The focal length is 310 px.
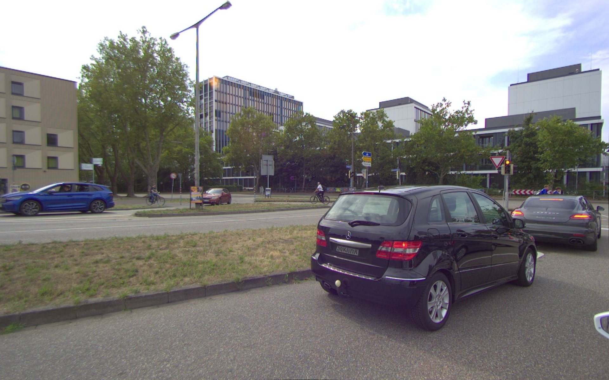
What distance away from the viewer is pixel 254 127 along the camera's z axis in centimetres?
6664

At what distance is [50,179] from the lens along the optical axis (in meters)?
39.3

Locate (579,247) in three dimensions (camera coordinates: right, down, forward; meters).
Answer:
(7.07, 1.39, 8.09)

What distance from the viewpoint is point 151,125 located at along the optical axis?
4779 cm

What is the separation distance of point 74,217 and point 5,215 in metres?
3.78

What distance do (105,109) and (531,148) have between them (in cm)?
5273

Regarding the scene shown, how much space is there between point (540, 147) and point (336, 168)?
91.5ft

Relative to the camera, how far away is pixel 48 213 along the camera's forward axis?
1477cm

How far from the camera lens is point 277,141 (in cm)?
6236

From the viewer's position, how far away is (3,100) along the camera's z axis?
3602cm

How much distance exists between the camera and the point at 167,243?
621cm

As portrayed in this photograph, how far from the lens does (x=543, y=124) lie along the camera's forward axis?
3381 centimetres

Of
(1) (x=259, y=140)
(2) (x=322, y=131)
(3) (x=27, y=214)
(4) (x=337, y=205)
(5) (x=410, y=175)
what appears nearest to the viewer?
(4) (x=337, y=205)

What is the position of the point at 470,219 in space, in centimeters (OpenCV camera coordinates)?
(214, 35, 410)

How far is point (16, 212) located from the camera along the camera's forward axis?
14846mm

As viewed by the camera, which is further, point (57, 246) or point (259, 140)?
point (259, 140)

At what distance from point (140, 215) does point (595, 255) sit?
15491 millimetres

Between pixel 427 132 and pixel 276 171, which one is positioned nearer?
pixel 427 132

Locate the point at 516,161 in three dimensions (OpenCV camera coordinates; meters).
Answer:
(25.73, -3.67, 38.36)

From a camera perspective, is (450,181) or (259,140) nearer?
(450,181)

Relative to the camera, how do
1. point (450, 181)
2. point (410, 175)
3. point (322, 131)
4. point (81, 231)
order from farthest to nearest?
1. point (322, 131)
2. point (410, 175)
3. point (450, 181)
4. point (81, 231)

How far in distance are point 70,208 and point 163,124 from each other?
30.4 metres

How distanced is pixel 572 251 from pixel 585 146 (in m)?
35.7
